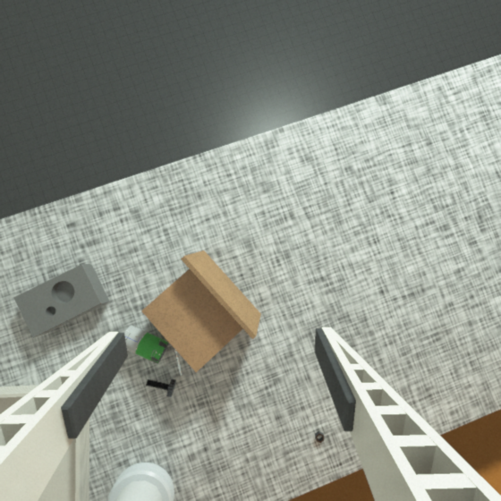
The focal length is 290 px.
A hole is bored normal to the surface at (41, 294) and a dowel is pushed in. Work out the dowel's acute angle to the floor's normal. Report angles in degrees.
Around 0 degrees
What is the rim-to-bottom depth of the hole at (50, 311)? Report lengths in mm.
Around 10 mm
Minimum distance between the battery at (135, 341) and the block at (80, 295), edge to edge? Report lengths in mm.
Around 50 mm
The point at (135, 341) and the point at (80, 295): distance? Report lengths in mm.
Around 102 mm
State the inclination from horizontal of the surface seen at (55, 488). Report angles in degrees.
Around 0 degrees
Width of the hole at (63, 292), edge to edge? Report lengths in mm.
Around 32 mm
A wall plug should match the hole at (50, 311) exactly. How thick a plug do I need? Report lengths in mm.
Around 14 mm
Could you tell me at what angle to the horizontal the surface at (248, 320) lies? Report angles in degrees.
Around 77 degrees
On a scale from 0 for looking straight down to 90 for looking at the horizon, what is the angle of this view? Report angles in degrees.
Around 5 degrees
